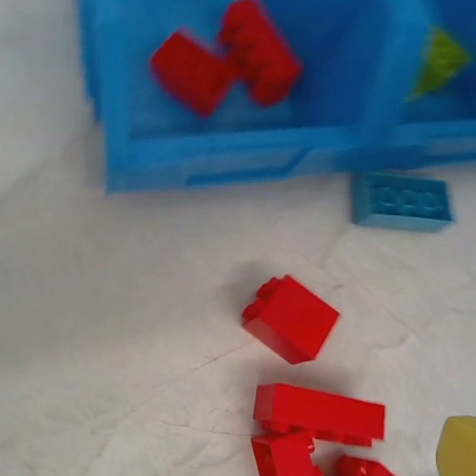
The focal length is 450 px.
- Scanning the camera image from right to left, does the flat blue brick at (403, 201) show up later than the gripper?
a) no
b) yes
- a) no
- After a horizontal flip of the image, would the single red brick at (291, 319) sit on the left side of the flat blue brick at (403, 201)?
a) no
b) yes
- a) no
